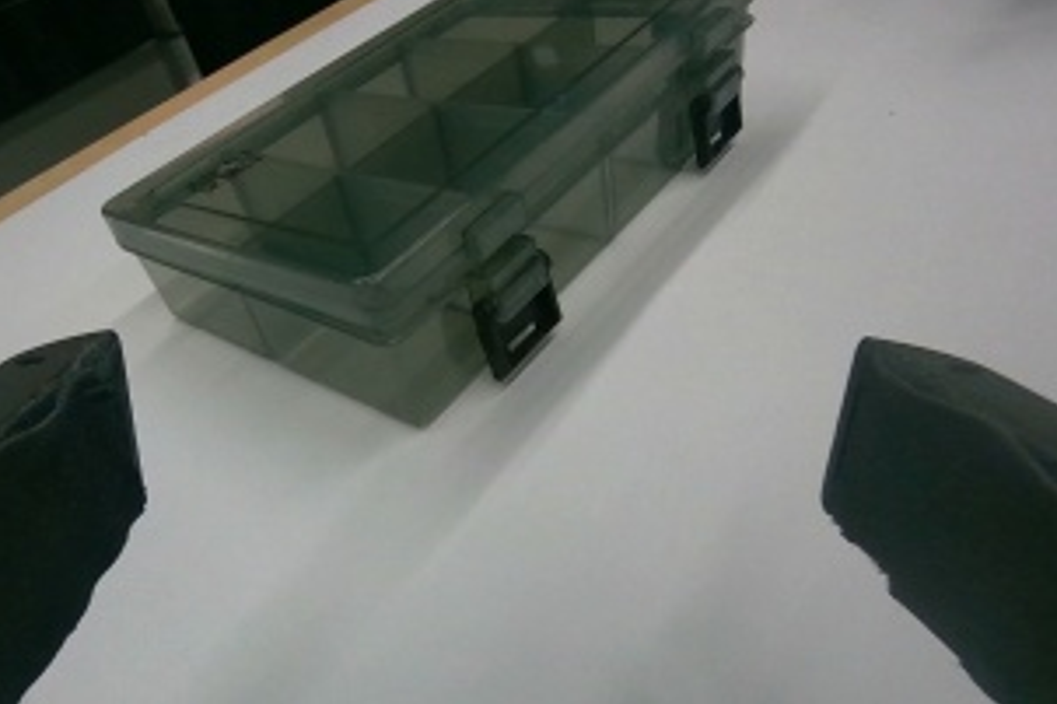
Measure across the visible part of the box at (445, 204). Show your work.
Physical size ≈ 20.6 cm
Edge pixels: (226, 338), (746, 21)
Apparent size = √((746 - 226)² + (338 - 21)²) = 609 px
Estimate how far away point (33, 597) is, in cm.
7.6
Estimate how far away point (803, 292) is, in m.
0.209
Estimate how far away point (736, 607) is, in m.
0.147
